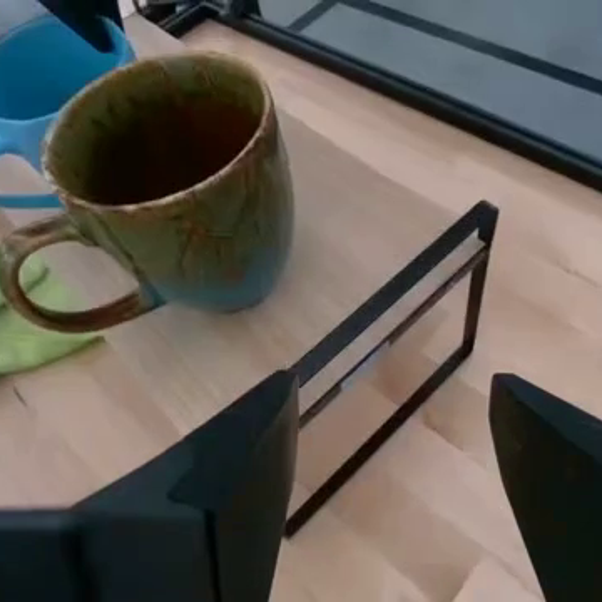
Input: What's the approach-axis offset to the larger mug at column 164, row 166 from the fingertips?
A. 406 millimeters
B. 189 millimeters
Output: B
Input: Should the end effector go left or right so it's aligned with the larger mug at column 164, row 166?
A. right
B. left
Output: B
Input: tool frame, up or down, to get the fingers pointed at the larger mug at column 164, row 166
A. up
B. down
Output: A
